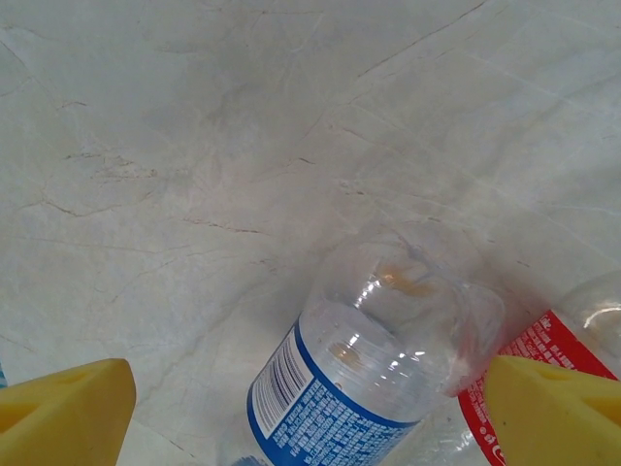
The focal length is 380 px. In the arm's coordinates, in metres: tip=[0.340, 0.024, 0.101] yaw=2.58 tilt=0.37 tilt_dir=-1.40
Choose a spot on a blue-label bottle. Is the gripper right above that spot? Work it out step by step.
Blue-label bottle: pixel (374, 350)
Spot straight below the gripper: (334, 321)
Gap right in the image ≈ 0.014 m
Gap up in the image ≈ -0.008 m
Image right, in the arm's axes = (cos(yaw), sin(yaw)) = (cos(2.58), sin(2.58)) = (-0.846, 0.533)
Image up, in the arm's axes = (-sin(yaw), cos(yaw)) = (-0.533, -0.846)
Move = gap right * image right + gap up * image up = 0.014 * (-0.846, 0.533) + (-0.008) * (-0.533, -0.846) = (-0.008, 0.014) m
Goal = tip + move = (0.340, 0.024) + (-0.008, 0.014) = (0.332, 0.038) m
Distance to move = sqrt((-0.008)^2 + 0.014^2) = 0.016 m
Lined up (within 0.02 m)? 0.016 < 0.02, so yes
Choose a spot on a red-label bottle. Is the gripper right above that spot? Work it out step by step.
Red-label bottle: pixel (548, 342)
Spot straight below the gripper: (334, 321)
Gap right in the image ≈ 0.068 m
Gap up in the image ≈ -0.005 m
Image right, in the arm's axes = (cos(yaw), sin(yaw)) = (cos(2.58), sin(2.58)) = (-0.846, 0.533)
Image up, in the arm's axes = (-sin(yaw), cos(yaw)) = (-0.533, -0.846)
Move = gap right * image right + gap up * image up = 0.068 * (-0.846, 0.533) + (-0.005) * (-0.533, -0.846) = (-0.055, 0.040) m
Goal = tip + move = (0.340, 0.024) + (-0.055, 0.040) = (0.285, 0.064) m
Distance to move = sqrt((-0.055)^2 + 0.040^2) = 0.068 m
Lined up (within 0.02 m)? 0.068 >= 0.02, so no
